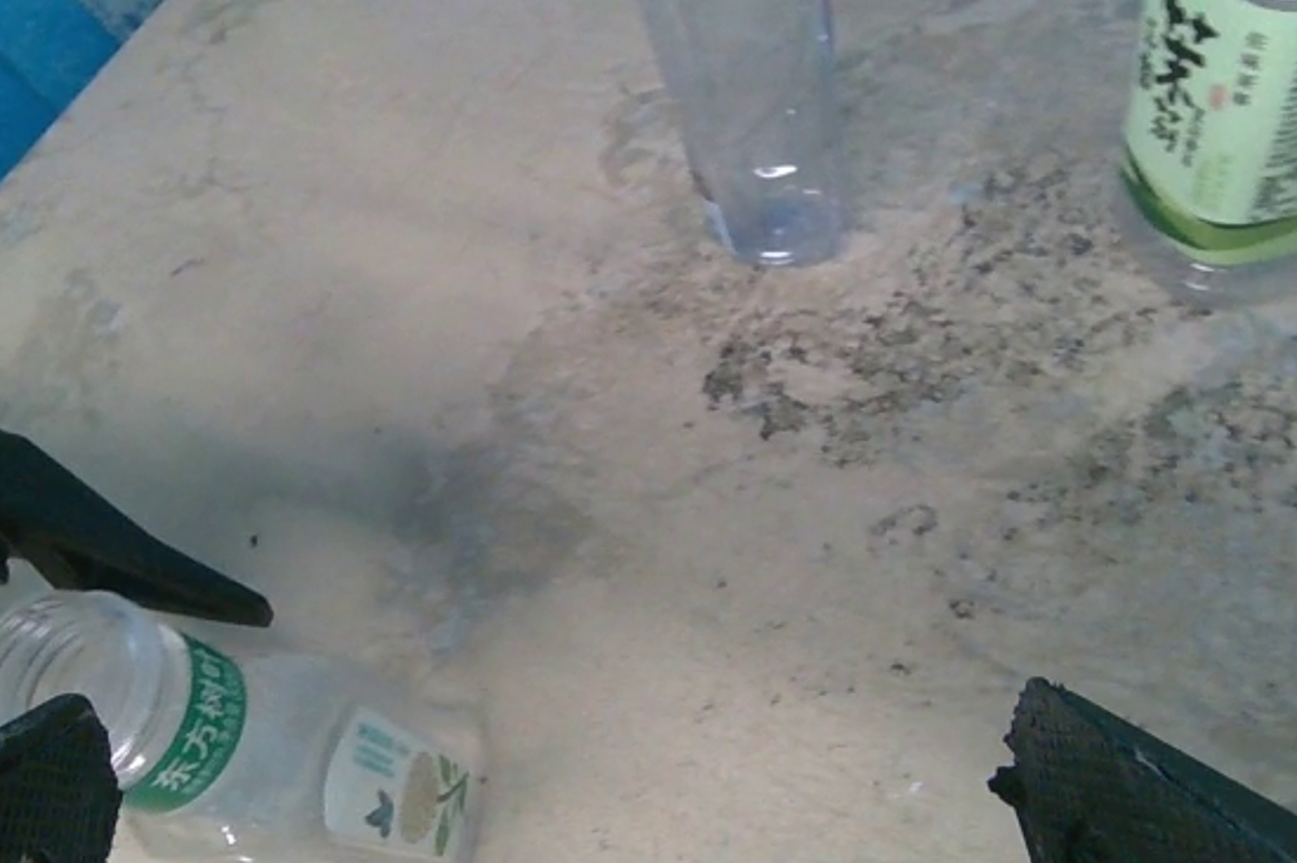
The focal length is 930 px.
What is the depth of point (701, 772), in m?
0.282
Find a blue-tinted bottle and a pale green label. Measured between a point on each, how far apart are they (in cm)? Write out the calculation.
Blue-tinted bottle: at (734, 57), depth ~ 28.4 cm
Pale green label: at (1227, 78), depth ~ 22.8 cm
Offset in the image plane ~ 11.5 cm
Depth offset = 28.4 - 22.8 = 5.6 cm
Total distance = sqrt(offset in the image plane**2 + depth offset**2) = sqrt(11.5**2 + 5.6**2) = 12.8 cm
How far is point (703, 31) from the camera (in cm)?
27.8
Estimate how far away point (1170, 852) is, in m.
0.070
